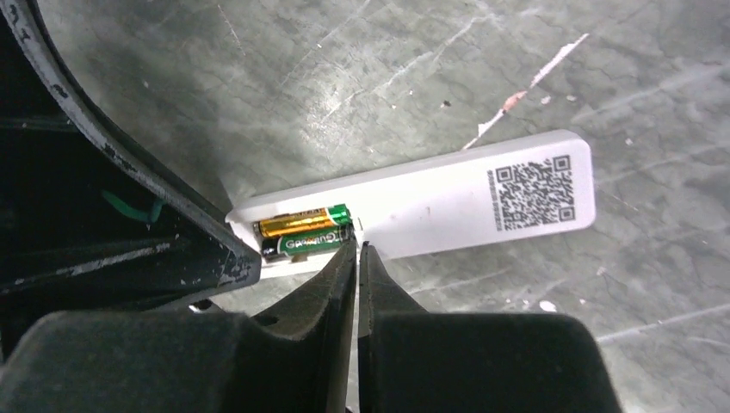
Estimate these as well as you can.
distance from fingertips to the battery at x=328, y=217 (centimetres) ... 2.0
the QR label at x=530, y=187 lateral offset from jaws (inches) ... 2.5 to the right
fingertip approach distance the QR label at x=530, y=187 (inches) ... 0.4
